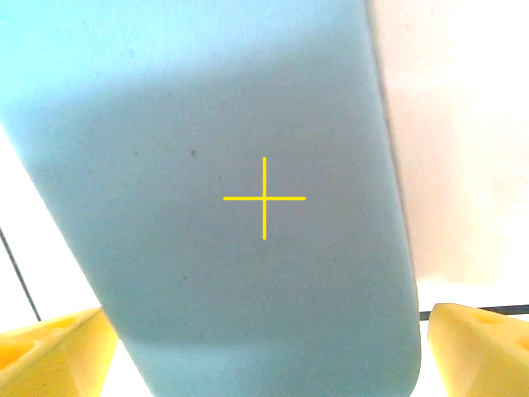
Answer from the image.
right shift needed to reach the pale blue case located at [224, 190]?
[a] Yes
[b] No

[b]

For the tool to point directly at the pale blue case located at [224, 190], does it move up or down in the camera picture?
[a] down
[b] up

[b]

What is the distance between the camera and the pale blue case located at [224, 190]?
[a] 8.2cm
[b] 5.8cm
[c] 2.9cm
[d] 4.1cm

[a]

